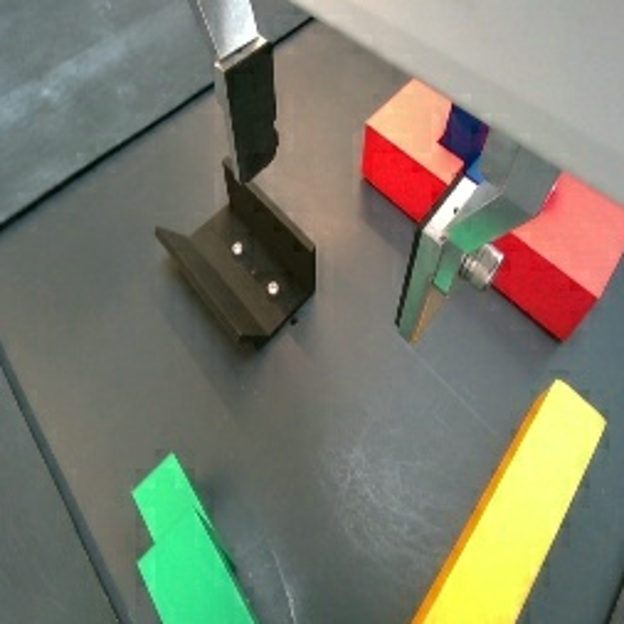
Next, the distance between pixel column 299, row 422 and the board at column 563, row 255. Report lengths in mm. I'd say 235 mm.
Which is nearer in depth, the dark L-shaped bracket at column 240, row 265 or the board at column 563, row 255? The board is closer.
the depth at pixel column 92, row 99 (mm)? That's 424 mm.
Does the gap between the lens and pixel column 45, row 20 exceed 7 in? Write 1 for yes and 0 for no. 1
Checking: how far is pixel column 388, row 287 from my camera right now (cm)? Its depth is about 36.3 cm.
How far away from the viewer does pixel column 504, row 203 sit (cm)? Roughly 9.2 cm.
